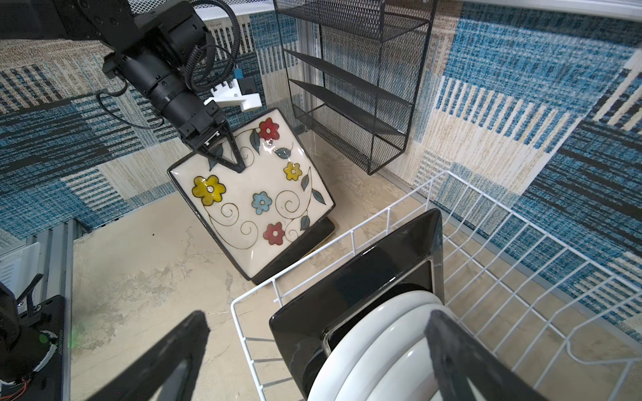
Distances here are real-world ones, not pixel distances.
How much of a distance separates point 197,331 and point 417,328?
19.7cm

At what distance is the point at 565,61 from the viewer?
0.997 ft

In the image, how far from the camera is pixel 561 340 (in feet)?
1.15

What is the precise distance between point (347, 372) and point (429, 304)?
0.10 meters

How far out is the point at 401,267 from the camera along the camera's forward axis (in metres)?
0.23

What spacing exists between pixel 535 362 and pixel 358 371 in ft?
1.10

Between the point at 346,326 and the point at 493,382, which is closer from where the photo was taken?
the point at 493,382

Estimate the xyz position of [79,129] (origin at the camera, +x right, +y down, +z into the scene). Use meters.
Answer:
(-0.522, -0.140, 0.494)

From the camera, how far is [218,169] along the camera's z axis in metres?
0.37

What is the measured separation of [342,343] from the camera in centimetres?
20.6

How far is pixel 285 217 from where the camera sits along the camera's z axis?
42.3cm

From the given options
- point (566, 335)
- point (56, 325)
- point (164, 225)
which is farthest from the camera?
point (164, 225)

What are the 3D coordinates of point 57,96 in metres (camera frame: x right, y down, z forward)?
(-0.519, -0.191, 0.450)

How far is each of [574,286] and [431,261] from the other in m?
0.38

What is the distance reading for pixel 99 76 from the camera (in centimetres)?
47.1

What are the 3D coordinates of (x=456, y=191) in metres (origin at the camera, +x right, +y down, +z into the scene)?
(0.317, -0.014, 0.513)

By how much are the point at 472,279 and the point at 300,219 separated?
1.055 feet

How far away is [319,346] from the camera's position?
202 mm

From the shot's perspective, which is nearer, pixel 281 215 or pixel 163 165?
pixel 281 215

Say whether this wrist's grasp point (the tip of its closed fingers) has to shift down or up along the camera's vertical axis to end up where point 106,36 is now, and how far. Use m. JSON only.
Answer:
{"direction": "up", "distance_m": 0.215}

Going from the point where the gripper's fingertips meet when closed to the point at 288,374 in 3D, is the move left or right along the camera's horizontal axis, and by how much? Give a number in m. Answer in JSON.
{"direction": "left", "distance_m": 0.043}

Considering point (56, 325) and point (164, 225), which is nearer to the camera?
point (56, 325)

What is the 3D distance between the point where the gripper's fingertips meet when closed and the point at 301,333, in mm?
116

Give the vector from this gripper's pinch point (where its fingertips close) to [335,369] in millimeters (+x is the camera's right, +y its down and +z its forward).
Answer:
(17, 93, 107)

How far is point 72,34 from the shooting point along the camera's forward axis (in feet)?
0.75

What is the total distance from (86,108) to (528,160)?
873mm

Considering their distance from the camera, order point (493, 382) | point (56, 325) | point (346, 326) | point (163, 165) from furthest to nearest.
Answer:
point (163, 165)
point (56, 325)
point (346, 326)
point (493, 382)
